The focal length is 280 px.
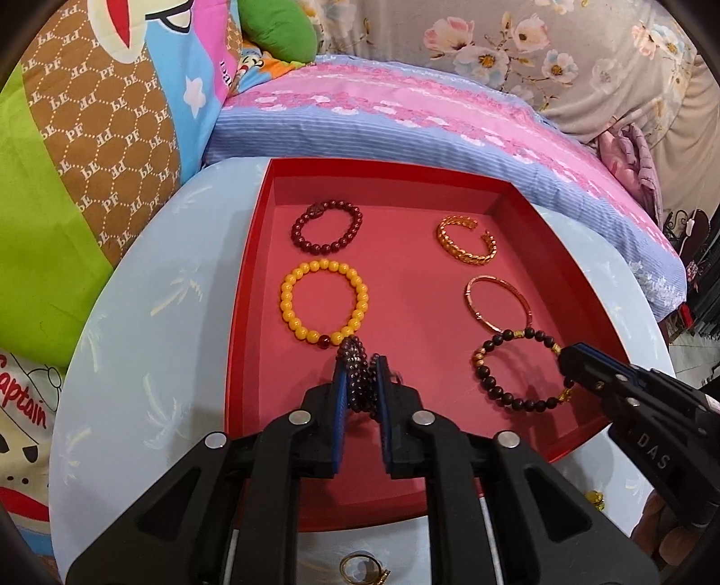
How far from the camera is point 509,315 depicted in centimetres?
19.4

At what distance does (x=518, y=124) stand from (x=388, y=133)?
533 mm

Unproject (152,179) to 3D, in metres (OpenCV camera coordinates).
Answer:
(-0.203, -0.111, 0.198)

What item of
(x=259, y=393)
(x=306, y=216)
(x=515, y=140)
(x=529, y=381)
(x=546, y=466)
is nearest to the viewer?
(x=546, y=466)

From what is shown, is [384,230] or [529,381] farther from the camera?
[384,230]

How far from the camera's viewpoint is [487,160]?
332 millimetres

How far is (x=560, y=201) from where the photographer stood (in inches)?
13.65

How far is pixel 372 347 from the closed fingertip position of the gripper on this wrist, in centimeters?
3.5

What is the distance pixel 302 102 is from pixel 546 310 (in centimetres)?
42.0

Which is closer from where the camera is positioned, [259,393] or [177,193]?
[259,393]

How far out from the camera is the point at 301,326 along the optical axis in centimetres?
16.1

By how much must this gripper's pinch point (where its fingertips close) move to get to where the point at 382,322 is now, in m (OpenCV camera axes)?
(0.015, -0.015, 0.046)

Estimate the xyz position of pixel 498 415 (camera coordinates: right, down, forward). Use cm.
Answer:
(8.6, 7.6, 14.4)

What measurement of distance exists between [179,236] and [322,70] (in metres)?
0.657

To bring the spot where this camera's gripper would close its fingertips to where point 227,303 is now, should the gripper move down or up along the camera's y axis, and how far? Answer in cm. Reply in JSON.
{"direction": "up", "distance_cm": 2.7}

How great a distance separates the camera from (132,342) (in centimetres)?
13.7

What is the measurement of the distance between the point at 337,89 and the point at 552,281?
0.476 meters

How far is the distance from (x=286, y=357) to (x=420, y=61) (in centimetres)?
113.2

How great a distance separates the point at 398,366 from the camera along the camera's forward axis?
0.159m

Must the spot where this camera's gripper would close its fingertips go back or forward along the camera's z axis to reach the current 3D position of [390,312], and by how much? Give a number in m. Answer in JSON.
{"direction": "forward", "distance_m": 0.051}

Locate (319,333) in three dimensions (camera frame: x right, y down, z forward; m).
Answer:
(-0.025, 0.025, 0.165)

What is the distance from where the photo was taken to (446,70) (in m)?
0.778

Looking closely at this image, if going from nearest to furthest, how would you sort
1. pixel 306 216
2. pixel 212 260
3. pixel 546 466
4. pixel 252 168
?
pixel 546 466
pixel 212 260
pixel 306 216
pixel 252 168

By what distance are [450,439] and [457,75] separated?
1190 millimetres

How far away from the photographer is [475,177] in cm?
23.6

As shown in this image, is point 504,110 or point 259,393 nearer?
point 259,393

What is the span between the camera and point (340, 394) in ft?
0.301
